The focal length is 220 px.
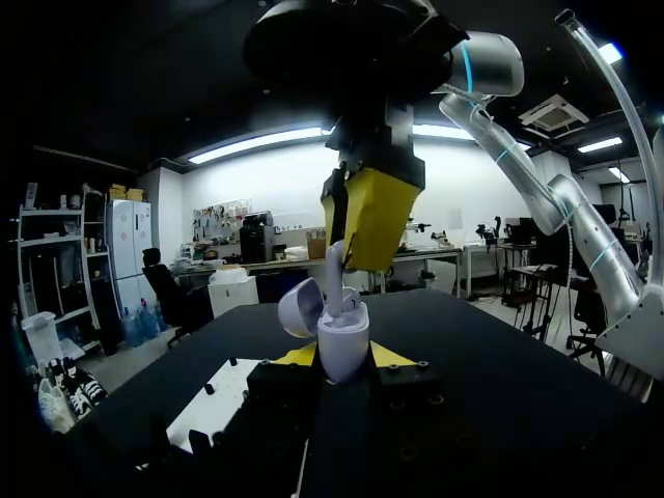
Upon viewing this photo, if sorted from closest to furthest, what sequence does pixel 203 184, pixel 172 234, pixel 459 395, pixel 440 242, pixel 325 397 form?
pixel 459 395 < pixel 325 397 < pixel 440 242 < pixel 172 234 < pixel 203 184

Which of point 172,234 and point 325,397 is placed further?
point 172,234

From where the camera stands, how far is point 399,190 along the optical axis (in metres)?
0.07

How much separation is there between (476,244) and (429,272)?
80.1cm

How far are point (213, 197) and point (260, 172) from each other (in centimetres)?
93.2

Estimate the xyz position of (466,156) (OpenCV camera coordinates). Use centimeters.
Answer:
(205.0, -181.0, 305.1)

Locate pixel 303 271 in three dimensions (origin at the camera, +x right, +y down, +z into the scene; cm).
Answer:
(-60.2, 13.8, 298.2)

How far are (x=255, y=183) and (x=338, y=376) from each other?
11.487 feet

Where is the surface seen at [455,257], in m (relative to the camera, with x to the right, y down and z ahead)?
(1.281, -0.041, 2.359)

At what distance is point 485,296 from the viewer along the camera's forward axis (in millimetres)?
2704

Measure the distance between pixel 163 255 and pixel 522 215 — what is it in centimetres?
619.4

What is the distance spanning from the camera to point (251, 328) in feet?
1.53

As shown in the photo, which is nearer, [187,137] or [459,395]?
[459,395]

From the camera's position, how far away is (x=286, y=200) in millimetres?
3051

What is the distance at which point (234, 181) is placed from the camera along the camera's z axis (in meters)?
3.03

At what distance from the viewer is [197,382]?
0.771 ft

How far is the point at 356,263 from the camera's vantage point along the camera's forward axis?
0.275 ft

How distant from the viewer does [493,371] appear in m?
0.22

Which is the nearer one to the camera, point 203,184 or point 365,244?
point 365,244

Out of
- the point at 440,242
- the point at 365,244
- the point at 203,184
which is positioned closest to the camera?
the point at 365,244

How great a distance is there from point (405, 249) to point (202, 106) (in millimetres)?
3547

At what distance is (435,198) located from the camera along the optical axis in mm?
3064

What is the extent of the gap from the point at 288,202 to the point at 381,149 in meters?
3.21
